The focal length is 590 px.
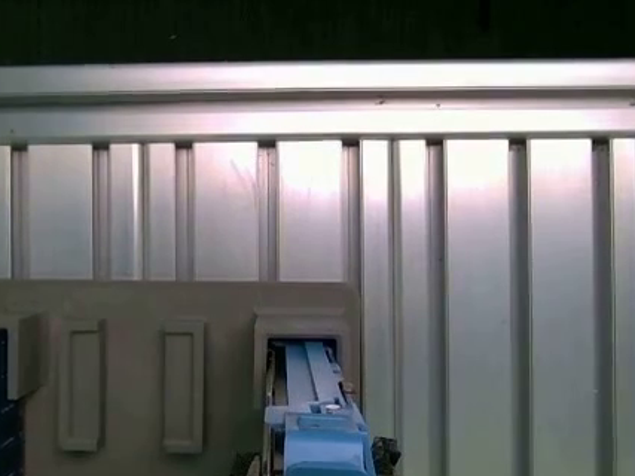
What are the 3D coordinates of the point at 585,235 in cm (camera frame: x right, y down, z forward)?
(12.7, -0.1, 28.8)

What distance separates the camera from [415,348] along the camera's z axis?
11.16 inches

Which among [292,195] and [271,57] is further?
[271,57]

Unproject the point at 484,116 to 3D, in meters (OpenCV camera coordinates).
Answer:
(0.079, -0.058, 0.284)

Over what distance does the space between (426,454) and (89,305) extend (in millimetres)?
173

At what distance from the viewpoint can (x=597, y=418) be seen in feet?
0.949

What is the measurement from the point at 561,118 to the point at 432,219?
0.078 metres

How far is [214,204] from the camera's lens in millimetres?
276

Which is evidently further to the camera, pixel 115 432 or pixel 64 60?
pixel 64 60

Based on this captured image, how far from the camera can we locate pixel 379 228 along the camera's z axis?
0.282 meters

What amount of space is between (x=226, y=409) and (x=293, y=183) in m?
0.109

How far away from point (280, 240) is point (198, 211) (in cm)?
4.1

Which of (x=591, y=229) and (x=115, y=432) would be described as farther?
(x=591, y=229)

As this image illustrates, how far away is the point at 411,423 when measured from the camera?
28.4 centimetres

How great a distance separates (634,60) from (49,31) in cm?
103.6

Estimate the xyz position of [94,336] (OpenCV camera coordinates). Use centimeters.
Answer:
(-10.1, 4.5, 25.9)

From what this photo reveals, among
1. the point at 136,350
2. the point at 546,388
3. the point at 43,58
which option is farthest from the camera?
the point at 43,58

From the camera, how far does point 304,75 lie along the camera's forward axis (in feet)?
0.904

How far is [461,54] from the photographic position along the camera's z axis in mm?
1086

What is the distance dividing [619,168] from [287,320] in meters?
0.174

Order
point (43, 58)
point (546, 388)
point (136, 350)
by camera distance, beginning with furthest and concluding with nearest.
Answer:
point (43, 58) → point (546, 388) → point (136, 350)

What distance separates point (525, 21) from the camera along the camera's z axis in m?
1.094

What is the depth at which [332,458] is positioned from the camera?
0.128 meters
